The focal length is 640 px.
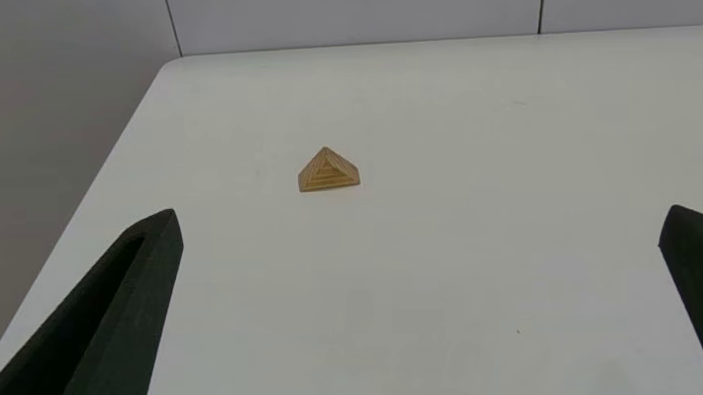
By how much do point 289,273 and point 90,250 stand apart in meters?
0.153

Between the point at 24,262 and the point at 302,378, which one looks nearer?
the point at 302,378

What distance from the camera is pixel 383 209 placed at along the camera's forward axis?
481 mm

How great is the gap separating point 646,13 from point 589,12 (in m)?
0.062

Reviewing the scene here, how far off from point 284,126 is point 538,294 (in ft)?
0.976

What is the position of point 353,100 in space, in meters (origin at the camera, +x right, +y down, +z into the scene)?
(0.003, -0.092, 0.626)

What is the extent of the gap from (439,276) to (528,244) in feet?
0.228

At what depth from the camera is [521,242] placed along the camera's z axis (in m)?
0.437

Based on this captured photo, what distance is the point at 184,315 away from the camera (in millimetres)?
408

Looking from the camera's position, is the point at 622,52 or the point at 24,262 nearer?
the point at 622,52

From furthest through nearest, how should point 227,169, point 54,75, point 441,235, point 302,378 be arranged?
1. point 54,75
2. point 227,169
3. point 441,235
4. point 302,378

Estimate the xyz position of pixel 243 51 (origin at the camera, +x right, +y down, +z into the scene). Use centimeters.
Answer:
(-12.0, -16.2, 74.0)

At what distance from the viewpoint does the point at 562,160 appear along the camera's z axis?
51.3 centimetres

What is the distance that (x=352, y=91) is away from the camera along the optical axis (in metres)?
0.642

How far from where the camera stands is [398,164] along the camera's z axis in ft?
1.731

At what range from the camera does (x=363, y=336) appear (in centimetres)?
37.9

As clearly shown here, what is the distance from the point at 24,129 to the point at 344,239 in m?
0.542

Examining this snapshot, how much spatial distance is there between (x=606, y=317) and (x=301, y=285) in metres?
0.193

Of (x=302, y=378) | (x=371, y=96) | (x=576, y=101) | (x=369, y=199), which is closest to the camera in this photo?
(x=302, y=378)

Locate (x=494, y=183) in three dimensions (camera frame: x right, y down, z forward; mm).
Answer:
(112, -10, 495)

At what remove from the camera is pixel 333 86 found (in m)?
0.653

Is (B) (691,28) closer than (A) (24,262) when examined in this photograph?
Yes

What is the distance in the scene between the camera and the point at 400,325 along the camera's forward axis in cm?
38.4
